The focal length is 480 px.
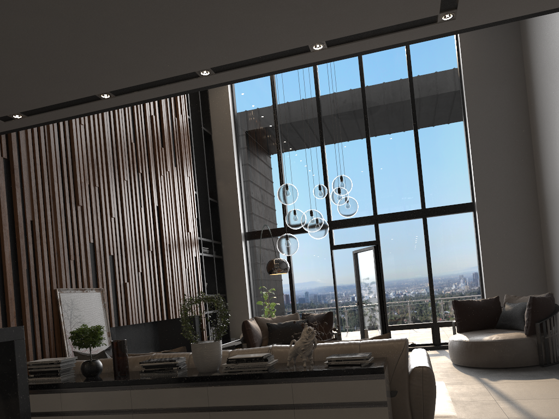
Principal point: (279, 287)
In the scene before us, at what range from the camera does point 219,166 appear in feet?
31.0

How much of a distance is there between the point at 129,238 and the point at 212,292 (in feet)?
10.3

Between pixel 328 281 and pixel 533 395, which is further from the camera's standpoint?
pixel 328 281

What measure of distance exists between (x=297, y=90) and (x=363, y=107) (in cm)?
139

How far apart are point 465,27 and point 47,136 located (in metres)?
3.92

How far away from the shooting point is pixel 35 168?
4.56 m

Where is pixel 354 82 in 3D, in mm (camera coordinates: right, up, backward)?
(1414, 3855, -8998)

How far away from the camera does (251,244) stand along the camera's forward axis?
9547 mm

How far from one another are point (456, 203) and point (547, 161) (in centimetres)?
162

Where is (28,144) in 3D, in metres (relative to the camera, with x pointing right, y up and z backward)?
(-2.35, 1.34, -4.48)

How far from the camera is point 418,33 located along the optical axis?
2825 millimetres

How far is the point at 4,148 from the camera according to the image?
13.8ft

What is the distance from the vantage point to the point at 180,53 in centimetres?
280

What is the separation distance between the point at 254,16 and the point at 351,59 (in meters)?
7.27

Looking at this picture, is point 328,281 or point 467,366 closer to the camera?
point 467,366

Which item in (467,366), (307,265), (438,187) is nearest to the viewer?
(467,366)

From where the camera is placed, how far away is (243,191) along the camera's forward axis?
31.3ft

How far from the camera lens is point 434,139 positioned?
28.3ft

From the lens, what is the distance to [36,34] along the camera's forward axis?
2479mm

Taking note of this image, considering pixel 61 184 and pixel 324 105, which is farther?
pixel 324 105

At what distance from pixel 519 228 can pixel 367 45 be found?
622 cm

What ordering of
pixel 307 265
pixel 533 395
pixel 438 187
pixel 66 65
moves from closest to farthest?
pixel 66 65
pixel 533 395
pixel 438 187
pixel 307 265

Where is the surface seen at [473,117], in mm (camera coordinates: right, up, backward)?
(3330, 2923, -8199)
